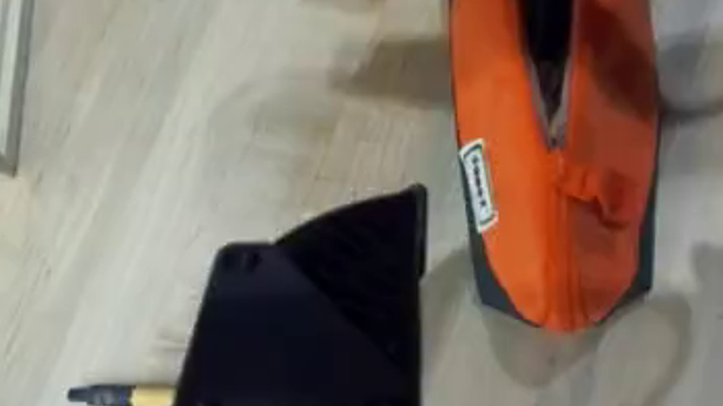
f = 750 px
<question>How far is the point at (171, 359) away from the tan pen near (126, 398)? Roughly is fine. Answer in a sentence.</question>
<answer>From the point at (171, 359) to the tan pen near (126, 398) it is 3 cm.</answer>
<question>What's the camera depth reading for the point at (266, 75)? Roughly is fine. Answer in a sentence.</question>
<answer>The z-distance from the camera to the point at (266, 75) is 40 cm.</answer>
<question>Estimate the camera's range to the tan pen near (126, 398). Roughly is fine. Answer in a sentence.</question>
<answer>Looking through the camera, the tan pen near (126, 398) is about 37 cm away.</answer>
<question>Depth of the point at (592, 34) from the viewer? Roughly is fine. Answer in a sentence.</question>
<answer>The camera is separated from the point at (592, 34) by 27 cm.</answer>
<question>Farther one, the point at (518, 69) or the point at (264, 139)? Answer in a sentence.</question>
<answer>For the point at (518, 69) versus the point at (264, 139), the deeper object is the point at (264, 139).</answer>
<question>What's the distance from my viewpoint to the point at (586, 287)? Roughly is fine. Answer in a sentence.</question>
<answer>Seen from the camera, the point at (586, 287) lies at a depth of 28 cm.</answer>
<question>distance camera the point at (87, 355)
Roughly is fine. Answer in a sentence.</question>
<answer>Along the camera's viewing axis, the point at (87, 355) is 39 cm out.</answer>
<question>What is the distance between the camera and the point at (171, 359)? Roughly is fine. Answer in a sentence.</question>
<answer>From where the picture was taken, the point at (171, 359) is about 38 cm away.</answer>
